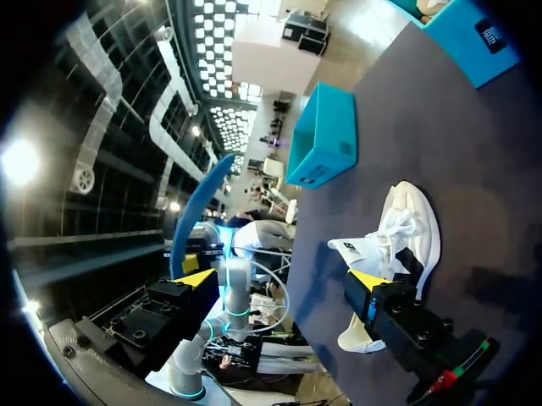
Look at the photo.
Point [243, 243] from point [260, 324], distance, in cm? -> 206 cm
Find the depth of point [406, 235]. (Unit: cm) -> 20 cm
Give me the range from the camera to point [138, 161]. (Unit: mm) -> 3851 mm
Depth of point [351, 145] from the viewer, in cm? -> 49 cm
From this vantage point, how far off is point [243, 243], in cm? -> 255 cm
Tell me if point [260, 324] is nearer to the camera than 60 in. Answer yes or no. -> No
